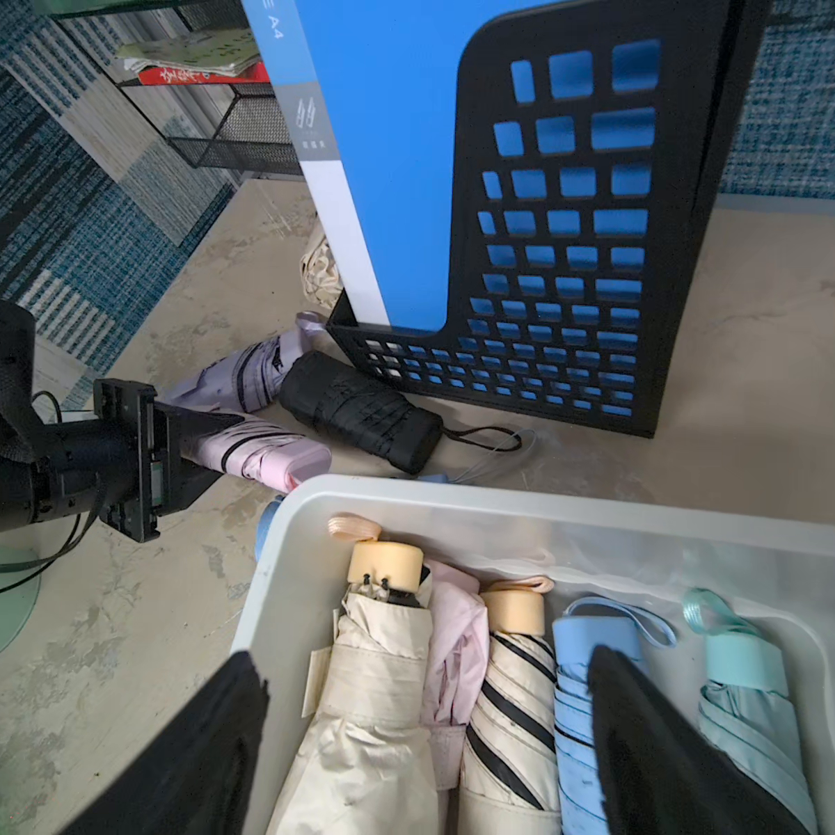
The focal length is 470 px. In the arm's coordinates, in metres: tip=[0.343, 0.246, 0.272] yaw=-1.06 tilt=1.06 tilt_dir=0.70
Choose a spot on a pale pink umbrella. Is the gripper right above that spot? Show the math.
Pale pink umbrella: pixel (454, 635)
Where the gripper would land: (542, 714)
Error right in the image ~ -0.044 m
Error up in the image ~ 0.036 m
Image right, in the arm's axes = (cos(yaw), sin(yaw)) = (cos(-1.06), sin(-1.06)) = (0.489, -0.872)
Image up, in the arm's axes = (-sin(yaw), cos(yaw)) = (0.872, 0.489)
Move = error right * image right + error up * image up = -0.044 * (0.489, -0.872) + 0.036 * (0.872, 0.489) = (0.010, 0.056) m
Goal = tip + move = (0.343, 0.246) + (0.010, 0.056) = (0.353, 0.302) m
Length of the move = sqrt(0.010**2 + 0.056**2) = 0.057 m
Lined up (within 0.02 m)? 0.057 >= 0.02, so no
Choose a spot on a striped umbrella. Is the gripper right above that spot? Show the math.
Striped umbrella: pixel (515, 694)
Where the gripper would land: (542, 714)
Error right in the image ~ -0.014 m
Error up in the image ~ 0.010 m
Image right, in the arm's axes = (cos(yaw), sin(yaw)) = (cos(-1.06), sin(-1.06)) = (0.489, -0.872)
Image up, in the arm's axes = (-sin(yaw), cos(yaw)) = (0.872, 0.489)
Move = error right * image right + error up * image up = -0.014 * (0.489, -0.872) + 0.010 * (0.872, 0.489) = (0.002, 0.017) m
Goal = tip + move = (0.343, 0.246) + (0.002, 0.017) = (0.345, 0.263) m
Length of the move = sqrt(0.002**2 + 0.017**2) = 0.017 m
Lined up (within 0.02 m)? 0.017 < 0.02, so yes
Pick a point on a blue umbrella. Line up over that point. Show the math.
Blue umbrella: pixel (570, 687)
Where the gripper would land: (542, 714)
Error right in the image ~ 0.017 m
Error up in the image ~ 0.012 m
Image right, in the arm's axes = (cos(yaw), sin(yaw)) = (cos(-1.06), sin(-1.06)) = (0.489, -0.872)
Image up, in the arm's axes = (-sin(yaw), cos(yaw)) = (0.872, 0.489)
Move = error right * image right + error up * image up = 0.017 * (0.489, -0.872) + 0.012 * (0.872, 0.489) = (0.019, -0.009) m
Goal = tip + move = (0.343, 0.246) + (0.019, -0.009) = (0.362, 0.237) m
Length of the move = sqrt(0.019**2 + (-0.009)**2) = 0.021 m
Already lined up (within 0.02 m)? 0.021 >= 0.02, so no
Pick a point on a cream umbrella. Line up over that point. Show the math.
Cream umbrella: pixel (378, 679)
Where the gripper would land: (542, 714)
Error right in the image ~ -0.074 m
Error up in the image ~ 0.013 m
Image right, in the arm's axes = (cos(yaw), sin(yaw)) = (cos(-1.06), sin(-1.06)) = (0.489, -0.872)
Image up, in the arm's axes = (-sin(yaw), cos(yaw)) = (0.872, 0.489)
Move = error right * image right + error up * image up = -0.074 * (0.489, -0.872) + 0.013 * (0.872, 0.489) = (-0.025, 0.071) m
Goal = tip + move = (0.343, 0.246) + (-0.025, 0.071) = (0.318, 0.317) m
Length of the move = sqrt((-0.025)**2 + 0.071**2) = 0.075 m
Already lined up (within 0.02 m)? 0.075 >= 0.02, so no
